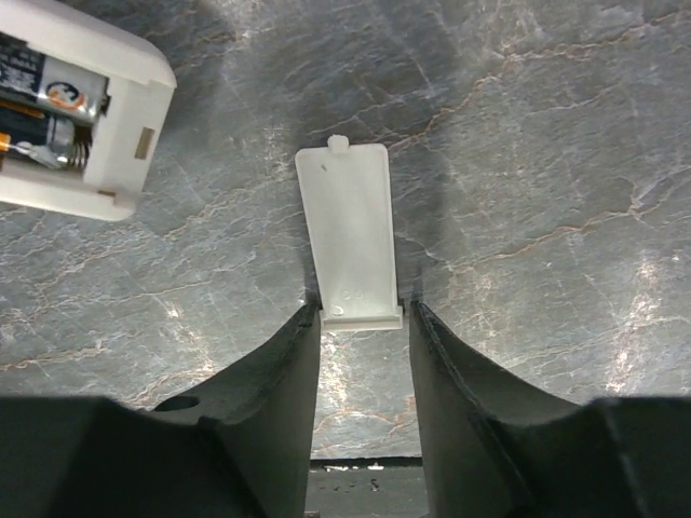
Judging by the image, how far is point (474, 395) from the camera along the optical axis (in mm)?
75

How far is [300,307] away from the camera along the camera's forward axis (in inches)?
6.02

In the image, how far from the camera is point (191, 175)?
128mm

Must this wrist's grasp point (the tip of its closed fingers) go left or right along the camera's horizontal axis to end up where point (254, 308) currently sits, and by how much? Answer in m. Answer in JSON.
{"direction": "left", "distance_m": 0.036}

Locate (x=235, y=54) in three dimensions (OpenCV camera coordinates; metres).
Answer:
(-0.025, -0.047, 0.109)

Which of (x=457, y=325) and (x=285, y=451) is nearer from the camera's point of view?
(x=285, y=451)

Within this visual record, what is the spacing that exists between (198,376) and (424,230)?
4.06 inches

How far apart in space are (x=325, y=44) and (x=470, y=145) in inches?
1.68

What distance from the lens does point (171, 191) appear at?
0.430 ft

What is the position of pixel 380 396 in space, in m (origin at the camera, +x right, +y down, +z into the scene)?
(0.014, 0.052, 0.177)

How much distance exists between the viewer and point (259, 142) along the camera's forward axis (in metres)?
0.121

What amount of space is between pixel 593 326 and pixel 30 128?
16.2 centimetres

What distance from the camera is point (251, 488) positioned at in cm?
6.6

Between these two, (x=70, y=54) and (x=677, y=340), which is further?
(x=677, y=340)

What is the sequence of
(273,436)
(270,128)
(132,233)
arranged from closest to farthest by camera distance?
1. (273,436)
2. (270,128)
3. (132,233)

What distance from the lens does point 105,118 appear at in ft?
0.326

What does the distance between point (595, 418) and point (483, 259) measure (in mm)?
105

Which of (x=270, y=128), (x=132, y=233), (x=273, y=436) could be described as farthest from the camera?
(x=132, y=233)

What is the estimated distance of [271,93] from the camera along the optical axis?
113 mm

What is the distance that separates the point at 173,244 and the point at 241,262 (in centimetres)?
2.1

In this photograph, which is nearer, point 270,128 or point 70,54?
point 70,54

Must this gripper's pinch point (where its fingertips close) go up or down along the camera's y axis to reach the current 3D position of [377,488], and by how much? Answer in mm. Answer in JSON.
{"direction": "down", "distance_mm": 88}

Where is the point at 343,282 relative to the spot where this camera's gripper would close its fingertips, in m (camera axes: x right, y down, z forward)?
(-0.007, -0.010, -0.006)

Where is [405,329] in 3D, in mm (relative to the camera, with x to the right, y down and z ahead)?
(20, 24, 156)

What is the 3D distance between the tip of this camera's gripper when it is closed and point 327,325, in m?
0.014

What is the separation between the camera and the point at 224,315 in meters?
0.157

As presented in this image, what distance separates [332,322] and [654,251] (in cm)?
10.0
